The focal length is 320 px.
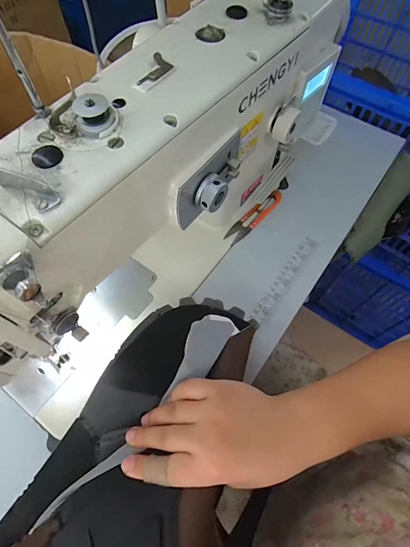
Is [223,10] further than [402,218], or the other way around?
[402,218]

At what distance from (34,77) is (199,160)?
88.4cm

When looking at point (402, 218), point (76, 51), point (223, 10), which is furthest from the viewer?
point (76, 51)

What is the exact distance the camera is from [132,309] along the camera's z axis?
16.38 inches

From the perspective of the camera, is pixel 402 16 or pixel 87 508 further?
pixel 402 16

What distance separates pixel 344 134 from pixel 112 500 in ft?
2.020

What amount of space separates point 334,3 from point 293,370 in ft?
1.703

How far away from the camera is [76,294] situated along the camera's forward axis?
27.7cm

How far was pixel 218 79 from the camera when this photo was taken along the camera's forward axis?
26.7 centimetres

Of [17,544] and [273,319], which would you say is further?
[273,319]

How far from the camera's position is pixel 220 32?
0.295 meters

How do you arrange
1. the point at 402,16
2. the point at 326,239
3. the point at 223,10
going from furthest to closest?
the point at 402,16, the point at 326,239, the point at 223,10

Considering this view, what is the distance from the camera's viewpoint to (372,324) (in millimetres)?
1045

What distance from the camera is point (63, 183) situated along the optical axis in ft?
0.705

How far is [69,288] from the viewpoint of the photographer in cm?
26.9

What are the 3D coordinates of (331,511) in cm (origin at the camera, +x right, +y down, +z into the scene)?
(11.7, 21.9, 29.2)

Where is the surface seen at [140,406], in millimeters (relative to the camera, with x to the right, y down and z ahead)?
(-65, 133, 318)

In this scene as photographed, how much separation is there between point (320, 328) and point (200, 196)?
1007 mm

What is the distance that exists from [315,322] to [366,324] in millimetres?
173

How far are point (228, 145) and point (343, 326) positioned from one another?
3.355 ft

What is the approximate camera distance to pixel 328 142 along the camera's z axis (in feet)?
1.839

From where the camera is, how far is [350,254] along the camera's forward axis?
18.63 inches

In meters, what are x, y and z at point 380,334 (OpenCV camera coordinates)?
(0.593, 0.205, 1.068)
